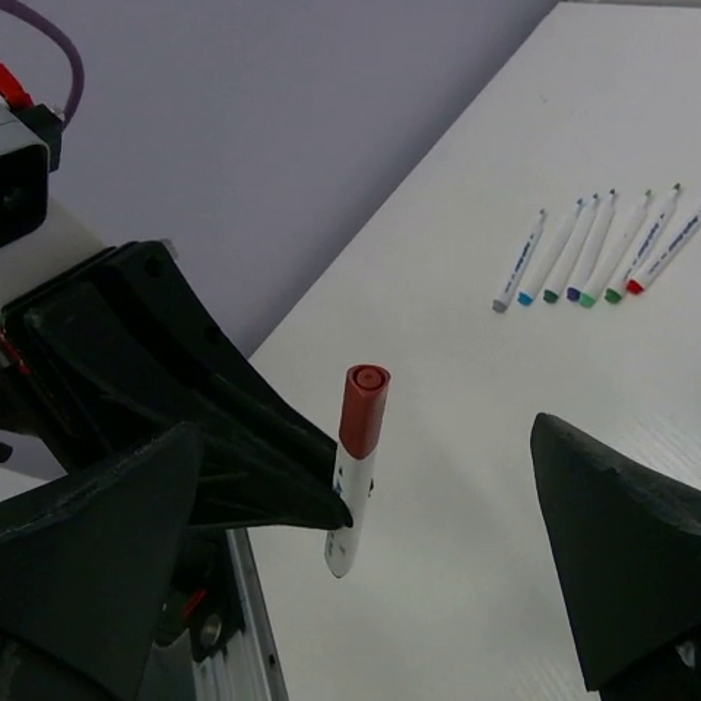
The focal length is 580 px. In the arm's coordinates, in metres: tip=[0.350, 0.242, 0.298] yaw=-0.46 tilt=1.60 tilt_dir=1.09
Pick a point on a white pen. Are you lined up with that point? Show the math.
White pen: pixel (643, 278)
Where the gripper would land, going straight down: (688, 654)
Error right in the picture ≈ 0.058 m (as if seen from straight overhead; perspective puts the point's pixel left of the landing spot)
Error up in the picture ≈ 0.248 m
Picture right, in the arm's axes = (cos(yaw), sin(yaw)) = (cos(-0.46), sin(-0.46)) = (0.896, -0.444)
Picture up, in the arm's axes = (-sin(yaw), cos(yaw)) = (0.444, 0.896)
Move = error right × picture right + error up × picture up = 0.058 × (0.896, -0.444) + 0.248 × (0.444, 0.896) = (0.162, 0.196) m
Target = tip + move = (0.350, 0.242) + (0.162, 0.196) = (0.512, 0.438) m
Length of the move = √(0.162² + 0.196²) = 0.254 m
Lined up (within 0.02 m)? 0.254 ≥ 0.02, so no
